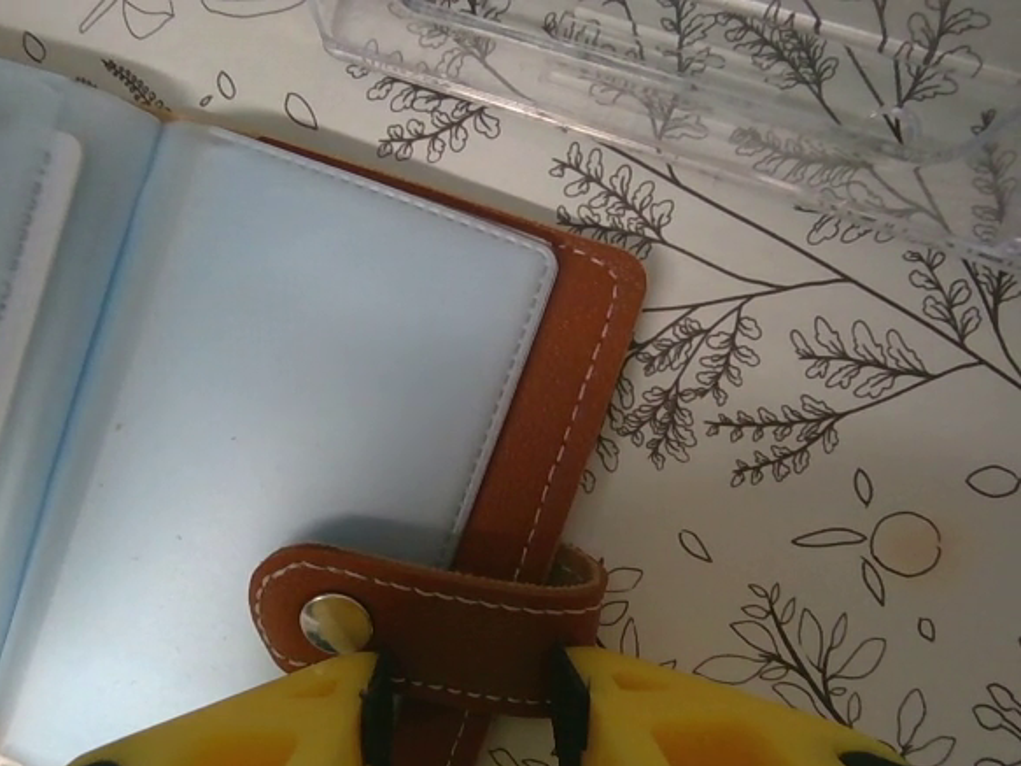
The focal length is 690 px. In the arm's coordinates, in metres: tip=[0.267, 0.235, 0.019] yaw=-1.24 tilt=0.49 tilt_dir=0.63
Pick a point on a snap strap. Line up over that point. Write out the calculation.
Snap strap: at (426, 614)
Spot straight below the gripper: (474, 681)
Error right in the picture ≈ -0.005 m
Error up in the picture ≈ 0.010 m
Picture right, in the arm's axes = (cos(yaw), sin(yaw)) = (cos(-1.24), sin(-1.24)) = (0.325, -0.946)
Picture up, in the arm's axes = (-sin(yaw), cos(yaw)) = (0.946, 0.325)
Move = error right × picture right + error up × picture up = -0.005 × (0.325, -0.946) + 0.010 × (0.946, 0.325) = (0.008, 0.008) m
Goal = tip + move = (0.267, 0.235) + (0.008, 0.008) = (0.275, 0.243) m
Length of the move = √(0.008² + 0.008²) = 0.011 m
Already lined up (within 0.02 m)? 0.011 < 0.02, so yes
